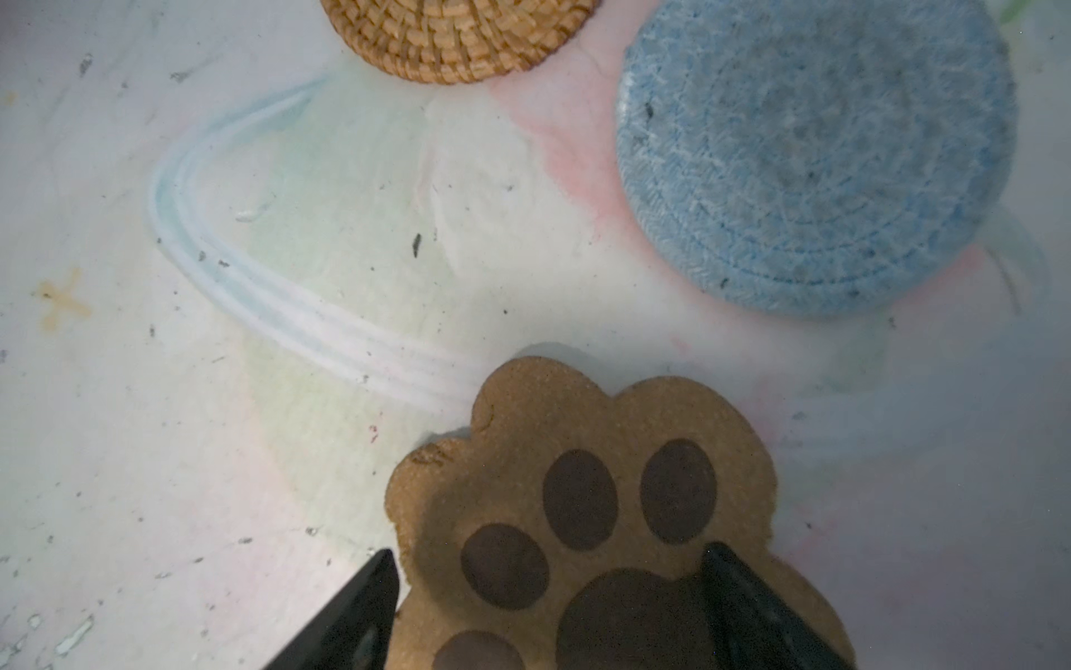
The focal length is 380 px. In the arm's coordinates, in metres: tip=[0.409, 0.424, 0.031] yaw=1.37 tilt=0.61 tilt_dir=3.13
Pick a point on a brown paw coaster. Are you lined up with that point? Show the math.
Brown paw coaster: at (559, 517)
Going straight down, the gripper lands at: (544, 554)
Error right in the image ≈ 0.004 m
Error up in the image ≈ 0.009 m
Image right, in the arm's axes = (cos(yaw), sin(yaw)) = (cos(1.37), sin(1.37)) = (0.199, 0.980)
Image up, in the arm's axes = (-sin(yaw), cos(yaw)) = (-0.980, 0.199)
Move = error right * image right + error up * image up = 0.004 * (0.199, 0.980) + 0.009 * (-0.980, 0.199) = (-0.008, 0.006) m
Goal = tip + move = (0.409, 0.424) + (-0.008, 0.006) = (0.401, 0.430) m
Distance to move = sqrt((-0.008)^2 + 0.006^2) = 0.010 m
Lined up (within 0.02 m)? 0.010 < 0.02, so yes
